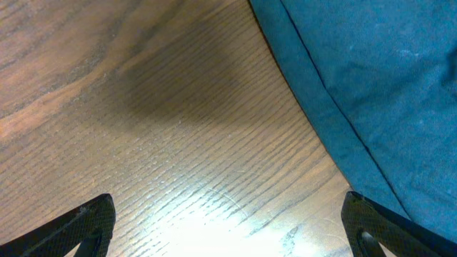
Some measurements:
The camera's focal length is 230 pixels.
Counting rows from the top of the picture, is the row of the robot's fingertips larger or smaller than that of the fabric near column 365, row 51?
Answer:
Larger.
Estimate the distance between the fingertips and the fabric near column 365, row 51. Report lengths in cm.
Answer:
17 centimeters.
